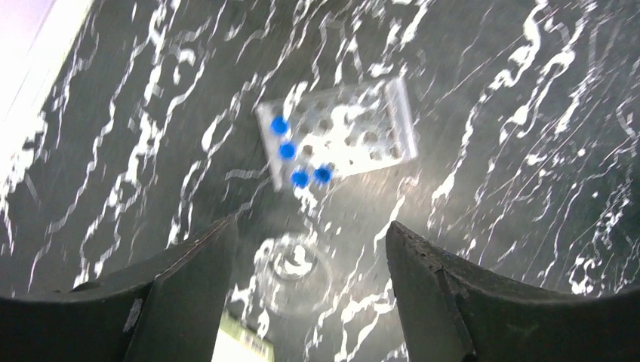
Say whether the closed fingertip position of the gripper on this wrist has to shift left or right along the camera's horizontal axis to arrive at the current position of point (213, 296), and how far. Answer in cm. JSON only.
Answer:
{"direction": "left", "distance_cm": 3.4}

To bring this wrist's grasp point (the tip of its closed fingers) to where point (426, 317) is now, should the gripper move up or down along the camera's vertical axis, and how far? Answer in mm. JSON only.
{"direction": "down", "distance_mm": 22}

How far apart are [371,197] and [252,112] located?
14.5 cm

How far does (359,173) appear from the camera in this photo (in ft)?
1.07

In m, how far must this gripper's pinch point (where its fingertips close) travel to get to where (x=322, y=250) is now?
0.19

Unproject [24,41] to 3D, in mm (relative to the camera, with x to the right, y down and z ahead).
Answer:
(-267, -132, 297)

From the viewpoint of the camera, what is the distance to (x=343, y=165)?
1.070 ft

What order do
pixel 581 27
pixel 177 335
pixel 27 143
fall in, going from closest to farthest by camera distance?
pixel 177 335, pixel 27 143, pixel 581 27

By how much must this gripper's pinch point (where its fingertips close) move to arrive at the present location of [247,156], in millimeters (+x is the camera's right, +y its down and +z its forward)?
(-63, -45, 169)

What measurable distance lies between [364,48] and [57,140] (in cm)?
30.6

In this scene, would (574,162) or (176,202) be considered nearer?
(176,202)

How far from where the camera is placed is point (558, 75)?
33.7cm

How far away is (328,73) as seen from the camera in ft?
1.05

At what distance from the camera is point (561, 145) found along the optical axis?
342 millimetres

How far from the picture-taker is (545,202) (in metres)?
0.34

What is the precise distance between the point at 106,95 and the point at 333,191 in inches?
9.28

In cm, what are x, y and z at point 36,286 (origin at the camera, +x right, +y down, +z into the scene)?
(-26.8, 9.9, 31.1)

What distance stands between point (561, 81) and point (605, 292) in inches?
9.32

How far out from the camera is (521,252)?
34.6cm

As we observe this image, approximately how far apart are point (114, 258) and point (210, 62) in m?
0.21

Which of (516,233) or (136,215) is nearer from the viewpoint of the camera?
(136,215)

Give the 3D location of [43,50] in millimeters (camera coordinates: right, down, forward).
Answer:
(-251, -124, 298)

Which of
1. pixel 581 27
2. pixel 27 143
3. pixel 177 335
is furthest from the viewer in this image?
pixel 581 27

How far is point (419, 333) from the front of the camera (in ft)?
0.34

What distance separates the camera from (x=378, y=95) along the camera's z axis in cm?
32.3

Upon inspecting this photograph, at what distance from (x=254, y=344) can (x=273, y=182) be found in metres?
0.16

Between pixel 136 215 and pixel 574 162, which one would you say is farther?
pixel 574 162
